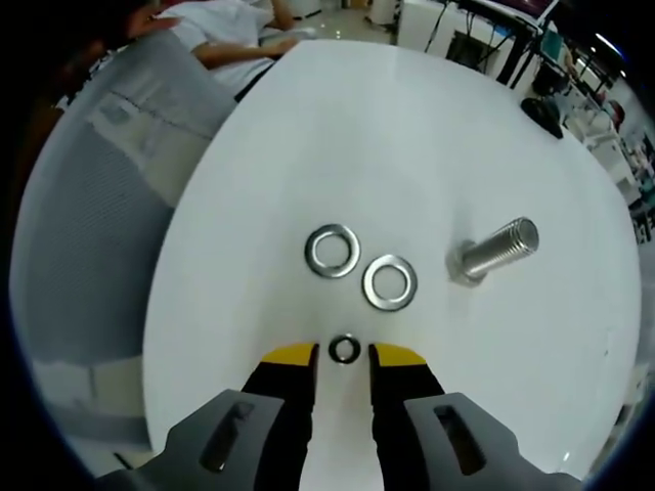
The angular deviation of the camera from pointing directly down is 18 deg.
